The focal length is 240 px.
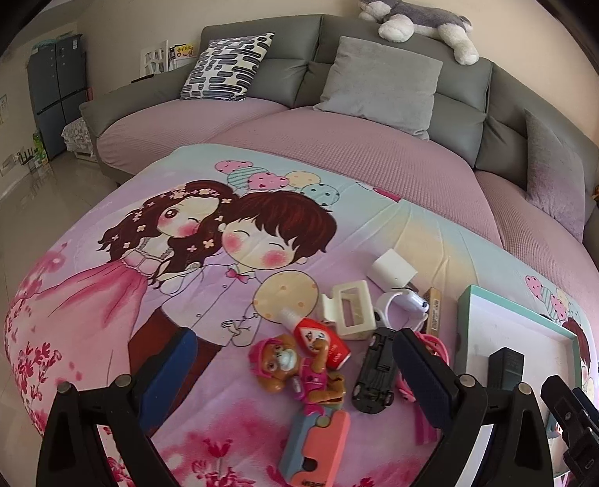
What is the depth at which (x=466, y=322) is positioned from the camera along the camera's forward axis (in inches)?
7.59

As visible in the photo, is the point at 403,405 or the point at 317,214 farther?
the point at 317,214

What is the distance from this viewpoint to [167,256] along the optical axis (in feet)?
0.836

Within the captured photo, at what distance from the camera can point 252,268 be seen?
258mm

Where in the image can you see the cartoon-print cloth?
(99, 291)

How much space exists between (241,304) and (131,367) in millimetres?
130

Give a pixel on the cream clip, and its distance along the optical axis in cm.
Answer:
(351, 309), 20.6 cm

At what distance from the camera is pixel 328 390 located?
0.477 feet

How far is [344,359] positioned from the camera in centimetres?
17.7

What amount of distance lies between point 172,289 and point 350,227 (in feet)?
0.751

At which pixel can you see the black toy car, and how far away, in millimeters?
(376,370), 168 millimeters

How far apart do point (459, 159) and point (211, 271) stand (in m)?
0.861

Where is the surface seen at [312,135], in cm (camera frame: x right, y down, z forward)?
(3.4, -27.0, 55.9)

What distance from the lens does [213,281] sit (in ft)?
0.790

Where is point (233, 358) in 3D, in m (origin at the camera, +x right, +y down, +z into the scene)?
(-0.057, 0.098, 0.185)

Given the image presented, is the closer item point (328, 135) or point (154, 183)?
point (154, 183)

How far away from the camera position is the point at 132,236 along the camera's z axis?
26.9 centimetres

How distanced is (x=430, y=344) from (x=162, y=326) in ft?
0.819

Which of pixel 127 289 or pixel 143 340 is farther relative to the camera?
pixel 127 289

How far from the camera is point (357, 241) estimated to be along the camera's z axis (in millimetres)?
295

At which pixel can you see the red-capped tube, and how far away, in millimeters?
(321, 339), 171 millimeters

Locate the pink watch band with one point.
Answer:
[437, 347]
